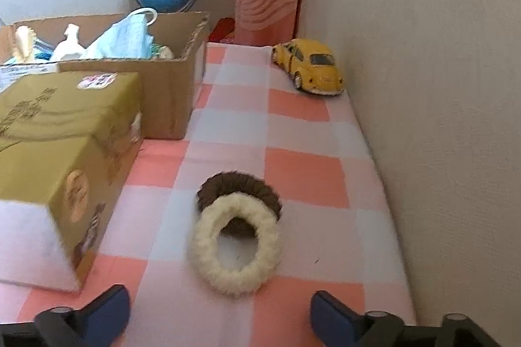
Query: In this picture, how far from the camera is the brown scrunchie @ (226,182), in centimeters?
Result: 20.6 centimeters
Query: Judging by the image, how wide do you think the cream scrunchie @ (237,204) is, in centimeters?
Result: 4.5 centimeters
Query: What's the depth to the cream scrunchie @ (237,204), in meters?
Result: 0.172 meters
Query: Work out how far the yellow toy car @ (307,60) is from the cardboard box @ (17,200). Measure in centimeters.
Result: 30.0 centimeters
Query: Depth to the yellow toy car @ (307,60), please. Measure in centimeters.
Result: 33.1 centimeters
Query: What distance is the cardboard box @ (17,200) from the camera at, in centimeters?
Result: 12.5 centimeters
